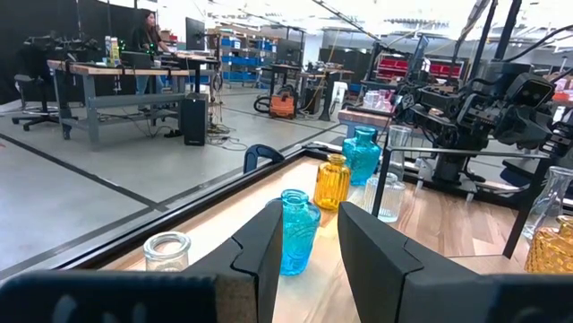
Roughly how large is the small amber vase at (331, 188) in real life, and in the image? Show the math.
True span ≈ 10.2 cm
Edges: (328, 209), (337, 154)
Apparent span = √((337 − 328)² + (209 − 154)²) = 56 px
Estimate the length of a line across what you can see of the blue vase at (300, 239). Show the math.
True span ≈ 10.2 cm
Edges: (300, 273), (301, 191)
Apparent span = √((301 − 300)² + (273 − 191)²) = 82 px
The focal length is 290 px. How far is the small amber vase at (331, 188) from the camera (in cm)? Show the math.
Depth = focal length × true span ÷ apparent span = 290 × 10.2 ÷ 56 = 52.8 cm
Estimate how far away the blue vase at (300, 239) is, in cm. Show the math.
Depth = focal length × true span ÷ apparent span = 290 × 10.2 ÷ 82 = 36.1 cm
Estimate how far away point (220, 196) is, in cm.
52.4
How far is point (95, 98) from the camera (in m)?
2.960
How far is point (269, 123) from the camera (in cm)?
517.8
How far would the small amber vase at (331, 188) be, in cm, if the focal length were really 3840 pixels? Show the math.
Depth = focal length × true span ÷ apparent span = 3840 × 10.2 ÷ 56 = 699.4 cm
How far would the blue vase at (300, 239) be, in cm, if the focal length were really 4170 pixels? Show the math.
Depth = focal length × true span ÷ apparent span = 4170 × 10.2 ÷ 82 = 518.7 cm
